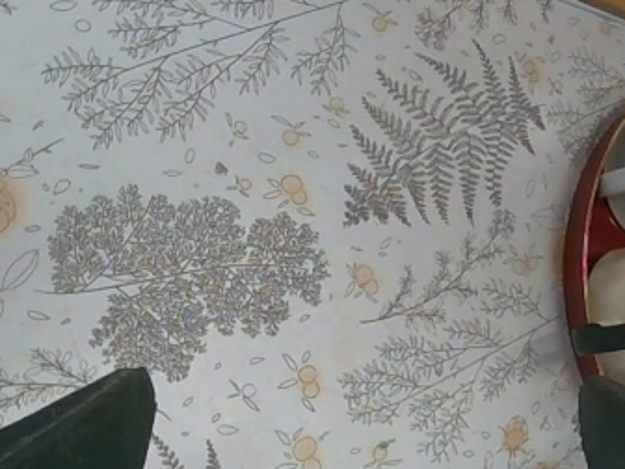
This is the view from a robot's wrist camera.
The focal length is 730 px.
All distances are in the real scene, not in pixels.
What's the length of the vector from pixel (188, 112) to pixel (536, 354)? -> 9.5 inches
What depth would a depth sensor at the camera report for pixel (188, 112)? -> 14.1 inches
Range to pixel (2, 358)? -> 12.2 inches
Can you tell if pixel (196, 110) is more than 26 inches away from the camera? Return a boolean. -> False
